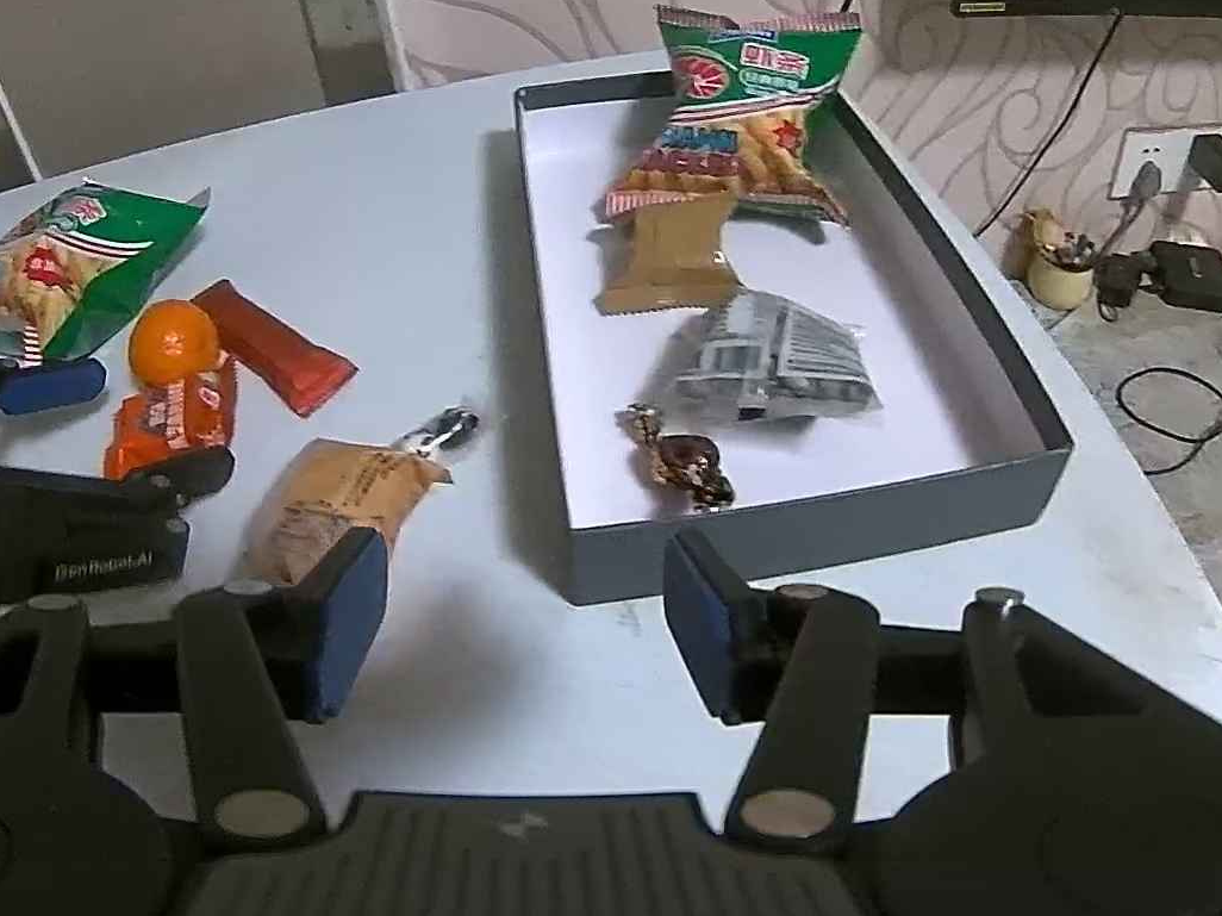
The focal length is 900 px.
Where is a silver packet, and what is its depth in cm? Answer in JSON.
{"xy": [774, 351], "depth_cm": 30.4}
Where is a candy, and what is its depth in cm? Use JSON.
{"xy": [685, 459], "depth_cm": 30.0}
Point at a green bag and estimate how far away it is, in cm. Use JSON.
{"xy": [750, 119], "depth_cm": 39.0}
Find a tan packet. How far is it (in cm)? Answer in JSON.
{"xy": [340, 500], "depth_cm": 28.7}
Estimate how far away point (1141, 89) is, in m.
0.74
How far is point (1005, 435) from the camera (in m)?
0.30
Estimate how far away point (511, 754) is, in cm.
25.0
